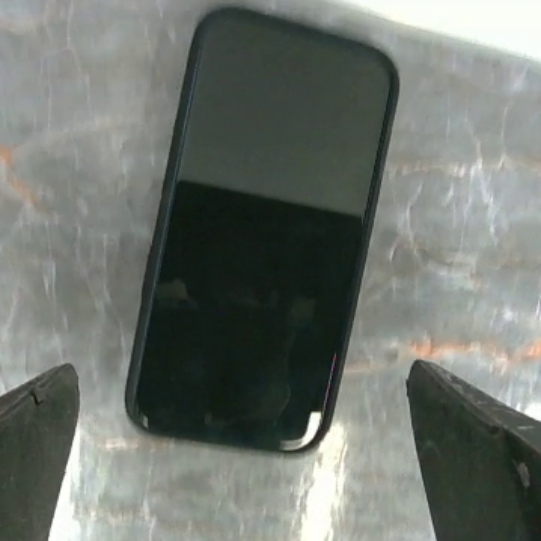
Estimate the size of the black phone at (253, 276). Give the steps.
Real size ≈ 15.3 cm
Edges: (220, 443), (303, 26)
Size in the image = √((303 − 220)² + (443 − 26)²) = 425 px
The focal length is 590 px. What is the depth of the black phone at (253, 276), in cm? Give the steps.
Depth = focal length × real size / size in the image = 590 × 15.3 / 425 = 21.2 cm
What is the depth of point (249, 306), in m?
0.214
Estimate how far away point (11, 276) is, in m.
0.203
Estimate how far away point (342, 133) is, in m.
0.213
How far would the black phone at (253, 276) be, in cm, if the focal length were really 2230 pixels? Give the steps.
Depth = focal length × real size / size in the image = 2230 × 15.3 / 425 = 80.3 cm
